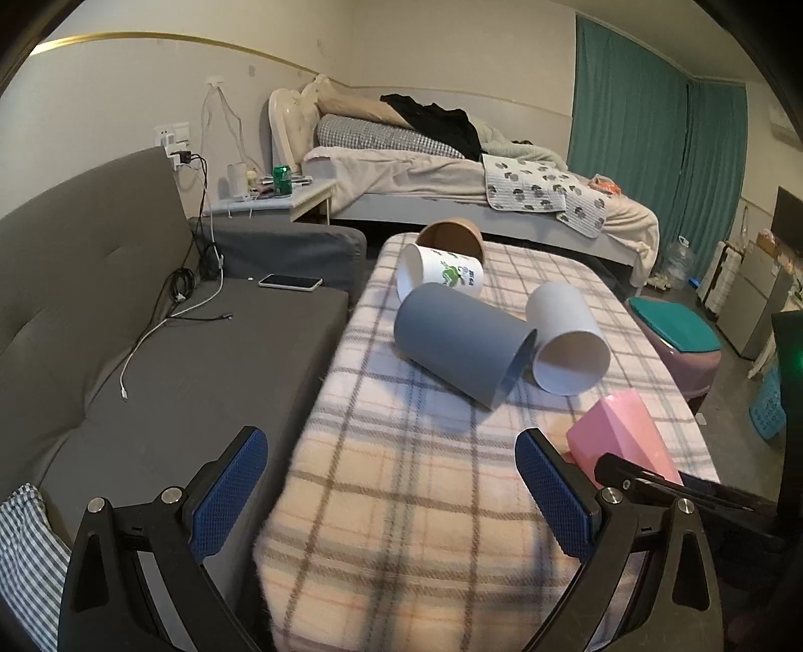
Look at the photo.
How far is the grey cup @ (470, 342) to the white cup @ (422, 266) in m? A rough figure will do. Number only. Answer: 0.12
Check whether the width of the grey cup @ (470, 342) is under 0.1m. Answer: Yes.
